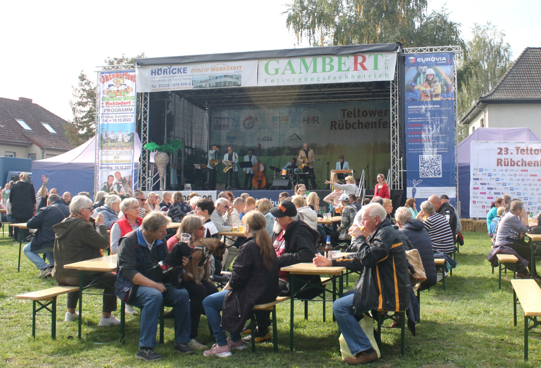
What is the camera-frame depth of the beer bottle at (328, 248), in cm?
430.1
